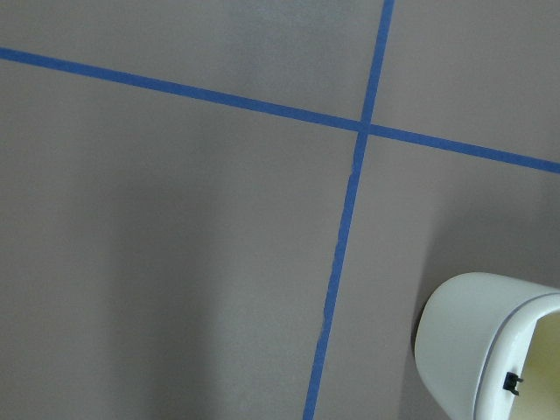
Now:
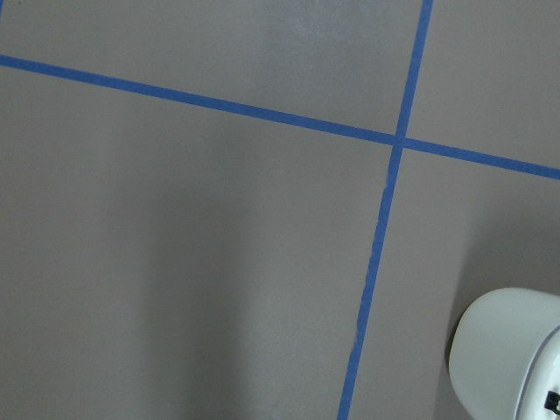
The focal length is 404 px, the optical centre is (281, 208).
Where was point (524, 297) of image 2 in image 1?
[486, 281]
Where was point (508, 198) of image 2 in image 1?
[472, 184]
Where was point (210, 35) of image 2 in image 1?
[170, 17]
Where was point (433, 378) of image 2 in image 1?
[399, 363]
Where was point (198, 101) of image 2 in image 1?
[158, 86]
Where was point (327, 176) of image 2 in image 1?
[293, 163]
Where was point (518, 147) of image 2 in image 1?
[481, 133]
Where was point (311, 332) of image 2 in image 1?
[277, 321]
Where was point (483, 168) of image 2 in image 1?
[447, 154]
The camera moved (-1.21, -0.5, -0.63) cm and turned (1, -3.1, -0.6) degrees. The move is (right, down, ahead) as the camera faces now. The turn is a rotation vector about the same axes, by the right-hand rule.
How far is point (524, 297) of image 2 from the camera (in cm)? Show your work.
Match in image 1: (486, 281)
Lens distortion: small
Without the rotation = (486, 281) rotated by (-1, 3.1, 0.6) degrees = (514, 293)
Parallax in x = 514 - 524 = -10 px
Pixels from centre = 514 - 281 = 233 px
Depth = (focal length · move right - pixels from centre · move ahead) / parallax = (404 · (-1.21) - 233 · (-0.63)) / (-10) = (-488.84 - (-146.79)) / (-10) = -342.05 / (-10) = 34.2 cm
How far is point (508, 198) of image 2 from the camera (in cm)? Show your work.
Match in image 1: (472, 184)
Lens distortion: small
Without the rotation = (472, 184) rotated by (-1, 3.1, 0.6) degrees = (500, 193)
Parallax in x = 500 - 508 = -8 px, too small to triangulate
Depth ≈ 38.9 cm
